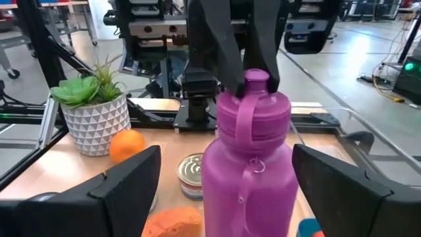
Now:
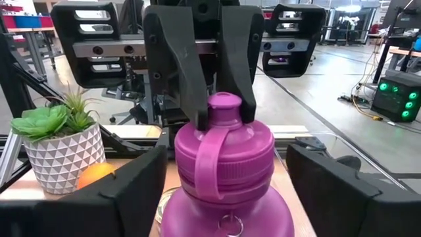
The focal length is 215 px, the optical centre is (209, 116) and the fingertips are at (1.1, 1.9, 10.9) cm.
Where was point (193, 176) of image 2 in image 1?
[233, 129]
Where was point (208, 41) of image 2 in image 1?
[239, 21]
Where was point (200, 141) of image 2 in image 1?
[237, 104]
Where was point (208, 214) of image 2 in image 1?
[239, 157]
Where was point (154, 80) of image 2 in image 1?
[193, 55]
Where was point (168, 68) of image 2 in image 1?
[204, 45]
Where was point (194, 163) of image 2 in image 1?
[235, 119]
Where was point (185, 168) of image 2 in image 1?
[227, 124]
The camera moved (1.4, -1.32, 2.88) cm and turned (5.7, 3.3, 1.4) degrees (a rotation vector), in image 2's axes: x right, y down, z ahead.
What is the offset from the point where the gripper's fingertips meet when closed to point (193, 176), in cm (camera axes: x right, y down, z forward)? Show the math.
Same point in image 1: (233, 129)
Lens distortion: small
With the camera's turn undone = (233, 129) rotated by (-5.7, -3.3, -1.4) degrees = (221, 150)
Parallax in x = 221 - 193 = 28 px
Pixels from centre = 221 - 209 = 12 px
Depth = (focal length · move right - pixels from centre · move ahead) / parallax = (215 · 1.4 - 12 · 2.88) / 28 = (301 - 34.56) / 28 = 266.44 / 28 = 9.5 cm
Right of the camera = (x - centre x) · depth / focal length = (193 - 209) · 9.5 / 215 = -0.7 cm
Down from the camera = (y - centre y) · depth / focal length = (176 - 116) · 9.5 / 215 = 2.7 cm
Offset = (right, down, depth) - fingertips = (-0.7, 2.7, 9.5) - (1.1, 1.9, 10.9) = (-1.8, 0.8, -1.4) cm
If I closed now, would that point be between the fingertips? yes
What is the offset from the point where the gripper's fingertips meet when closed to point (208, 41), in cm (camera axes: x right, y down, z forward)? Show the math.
Same point in image 1: (239, 21)
Lens distortion: small
With the camera's turn undone = (239, 21) rotated by (-5.7, -3.3, -1.4) degrees = (224, 46)
Parallax in x = 224 - 208 = 16 px
Pixels from centre = 224 - 209 = 15 px
Depth = (focal length · move right - pixels from centre · move ahead) / parallax = (215 · 1.4 - 15 · 2.88) / 16 = (301 - 43.2) / 16 = 257.8 / 16 = 16.1 cm
Right of the camera = (x - centre x) · depth / focal length = (208 - 209) · 16.1 / 215 = -0.1 cm
Down from the camera = (y - centre y) · depth / focal length = (41 - 116) · 16.1 / 215 = -5.6 cm
Offset = (right, down, depth) - fingertips = (-0.1, -5.6, 16.1) - (1.1, 1.9, 10.9) = (-1.2, -7.5, 5.2) cm
If I closed now, would that point be between the fingertips? no
